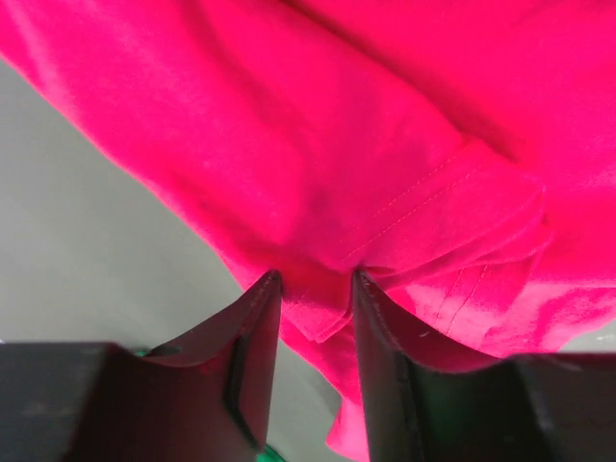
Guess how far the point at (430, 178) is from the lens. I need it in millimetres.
113 mm.

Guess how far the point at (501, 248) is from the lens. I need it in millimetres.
119 mm.

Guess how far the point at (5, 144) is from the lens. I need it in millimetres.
194 mm.

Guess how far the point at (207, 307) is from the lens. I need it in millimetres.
223 mm.

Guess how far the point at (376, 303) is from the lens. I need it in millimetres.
106 mm.

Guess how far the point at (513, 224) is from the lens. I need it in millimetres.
111 mm.

